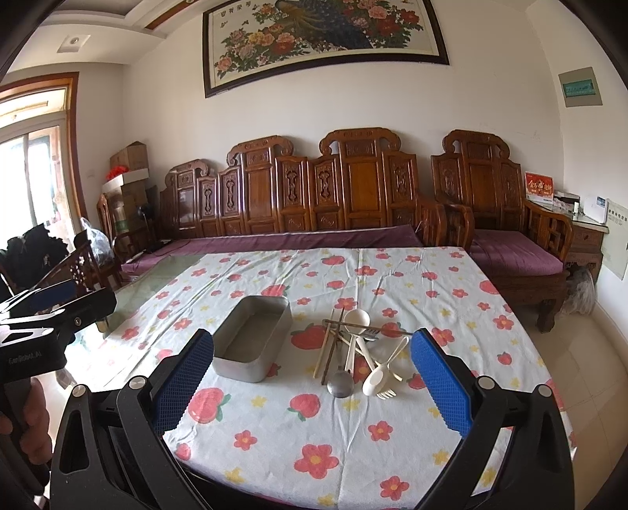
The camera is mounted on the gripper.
The spot at [113, 241] is at a depth of 137.5 cm.
Looking through the camera, the spot at [308, 330] is about 50.8 cm away.
The estimated depth of the spot at [235, 452] from the camera is 25.7 cm.
The z-distance from the camera to the spot at [261, 159] is 154.9 cm.
The spot at [453, 241] has a depth from the camera of 102.4 cm.
The 3D distance between the spot at [261, 159] and the spot at [235, 452] comes to 165.7 cm.
